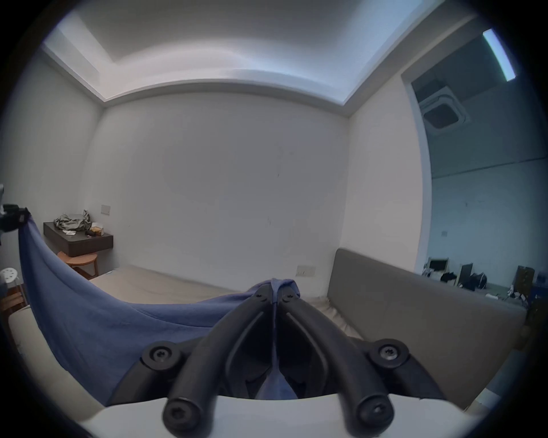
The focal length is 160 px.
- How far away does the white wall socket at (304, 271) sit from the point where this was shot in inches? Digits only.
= 54.9
